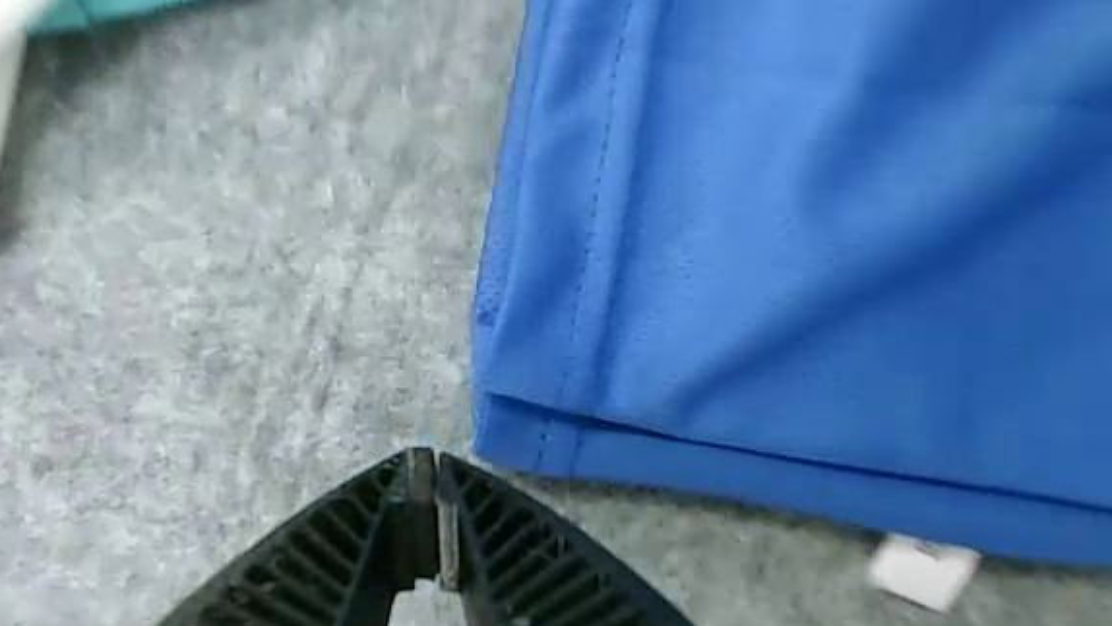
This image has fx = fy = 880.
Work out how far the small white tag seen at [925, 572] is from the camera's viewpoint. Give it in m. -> The depth is 0.144 meters.
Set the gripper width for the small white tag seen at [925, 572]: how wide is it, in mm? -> 10 millimeters, roughly.
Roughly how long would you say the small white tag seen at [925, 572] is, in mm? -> I'd put the small white tag seen at [925, 572] at 16 millimeters.
